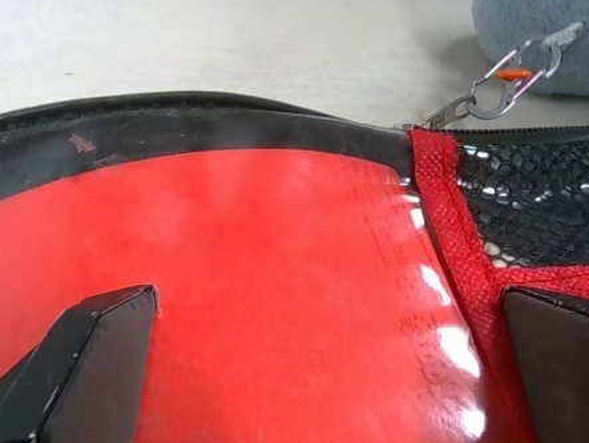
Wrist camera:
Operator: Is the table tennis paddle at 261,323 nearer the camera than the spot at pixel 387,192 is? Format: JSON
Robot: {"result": true}
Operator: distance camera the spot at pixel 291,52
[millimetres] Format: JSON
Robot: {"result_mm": 220}
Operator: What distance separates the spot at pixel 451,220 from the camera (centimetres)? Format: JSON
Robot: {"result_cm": 12.1}
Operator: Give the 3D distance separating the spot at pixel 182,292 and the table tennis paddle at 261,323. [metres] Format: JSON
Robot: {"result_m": 0.018}
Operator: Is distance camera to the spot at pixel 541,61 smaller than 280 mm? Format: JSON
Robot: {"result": true}
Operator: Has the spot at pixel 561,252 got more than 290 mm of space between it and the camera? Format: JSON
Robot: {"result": false}
